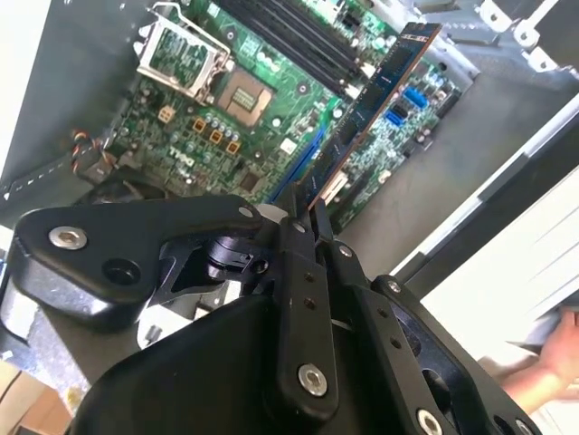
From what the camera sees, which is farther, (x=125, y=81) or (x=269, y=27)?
(x=125, y=81)

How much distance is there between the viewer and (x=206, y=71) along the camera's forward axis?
31.1 cm

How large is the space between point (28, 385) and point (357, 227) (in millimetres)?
1792

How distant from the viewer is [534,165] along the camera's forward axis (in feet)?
0.610

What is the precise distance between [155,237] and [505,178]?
0.187 metres

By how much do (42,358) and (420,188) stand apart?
0.286 metres

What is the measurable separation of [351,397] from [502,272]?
446 mm

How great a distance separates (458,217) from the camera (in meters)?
0.206

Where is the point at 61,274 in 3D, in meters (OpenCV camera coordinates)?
(-0.041, 0.010, 0.063)

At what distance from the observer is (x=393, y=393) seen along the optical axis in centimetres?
6.5

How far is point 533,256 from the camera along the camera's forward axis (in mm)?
425

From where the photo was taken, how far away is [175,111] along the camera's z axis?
33.4cm

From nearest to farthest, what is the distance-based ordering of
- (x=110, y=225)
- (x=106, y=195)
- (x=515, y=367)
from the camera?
(x=110, y=225) < (x=106, y=195) < (x=515, y=367)

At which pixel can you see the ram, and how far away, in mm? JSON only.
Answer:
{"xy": [381, 99], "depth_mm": 136}

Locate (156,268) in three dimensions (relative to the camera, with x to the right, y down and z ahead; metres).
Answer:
(-0.028, 0.011, 0.075)

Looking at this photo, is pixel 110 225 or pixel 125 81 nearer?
pixel 110 225

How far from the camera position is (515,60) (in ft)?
0.684

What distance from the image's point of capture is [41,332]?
6.7cm
